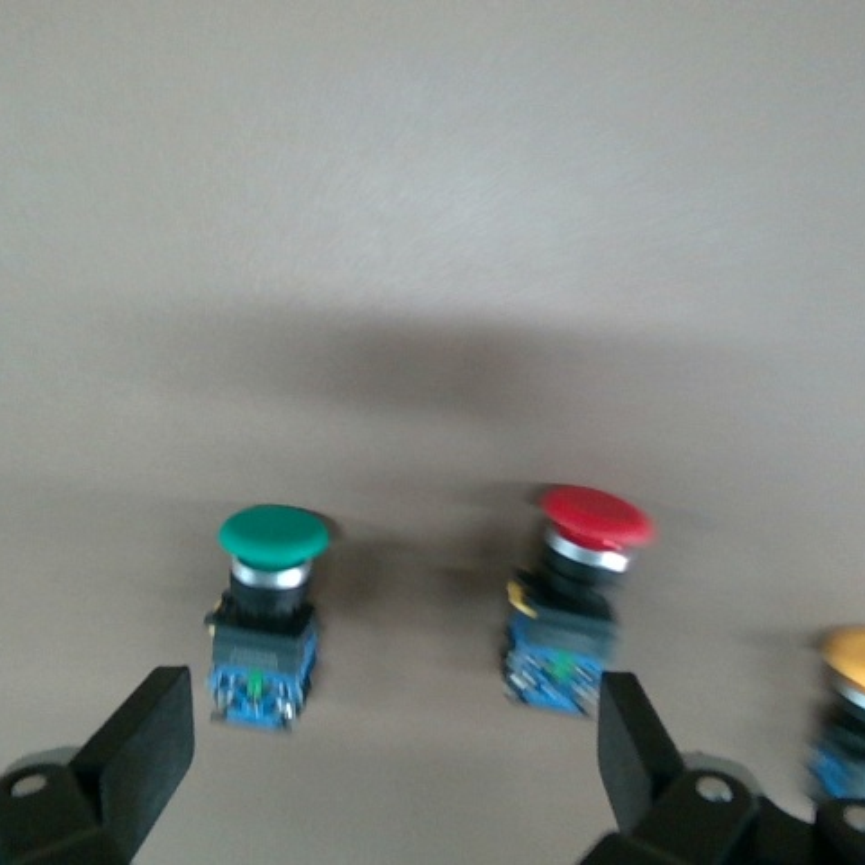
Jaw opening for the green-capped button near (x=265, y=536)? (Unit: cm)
3.9 centimeters
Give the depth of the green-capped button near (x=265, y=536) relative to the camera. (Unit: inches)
9.8 inches
